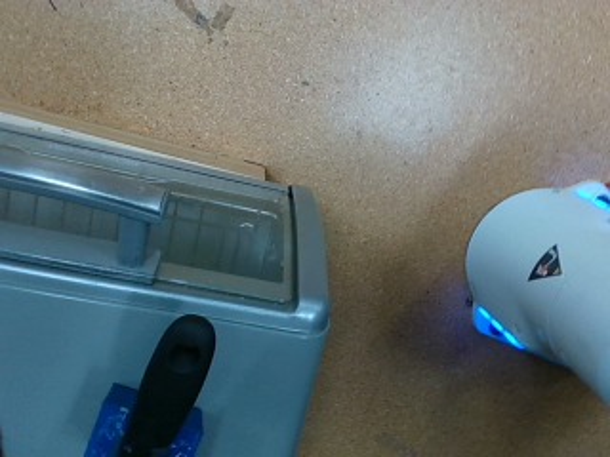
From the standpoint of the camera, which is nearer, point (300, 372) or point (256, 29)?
point (300, 372)

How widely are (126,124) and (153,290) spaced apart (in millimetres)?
257

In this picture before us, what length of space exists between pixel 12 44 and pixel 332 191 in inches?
11.78

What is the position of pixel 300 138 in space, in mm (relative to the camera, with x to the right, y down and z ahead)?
(-13, -82, 531)

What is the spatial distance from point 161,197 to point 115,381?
0.104 metres

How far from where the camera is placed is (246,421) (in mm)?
326

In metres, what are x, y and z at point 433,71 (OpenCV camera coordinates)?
(0.107, -0.140, 0.525)

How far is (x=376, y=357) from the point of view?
0.599 m

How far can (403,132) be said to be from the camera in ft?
1.764

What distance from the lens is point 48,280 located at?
0.295m

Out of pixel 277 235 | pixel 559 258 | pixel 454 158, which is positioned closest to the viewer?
pixel 277 235

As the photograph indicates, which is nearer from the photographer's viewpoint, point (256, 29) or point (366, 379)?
point (256, 29)

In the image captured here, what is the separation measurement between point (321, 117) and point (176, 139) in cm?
13.1

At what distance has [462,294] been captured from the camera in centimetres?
58.8

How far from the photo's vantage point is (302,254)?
355 mm

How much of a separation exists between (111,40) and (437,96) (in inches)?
11.32

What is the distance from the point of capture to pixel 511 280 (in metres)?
0.510

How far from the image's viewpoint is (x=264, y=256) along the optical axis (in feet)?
1.381

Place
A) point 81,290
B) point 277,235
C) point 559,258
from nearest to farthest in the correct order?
point 81,290
point 277,235
point 559,258

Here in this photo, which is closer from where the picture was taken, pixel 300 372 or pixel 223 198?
pixel 300 372

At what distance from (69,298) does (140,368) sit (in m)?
0.052

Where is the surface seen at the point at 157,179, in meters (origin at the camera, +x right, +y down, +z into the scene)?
(-0.119, -0.036, 0.441)

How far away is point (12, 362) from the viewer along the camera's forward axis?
302mm
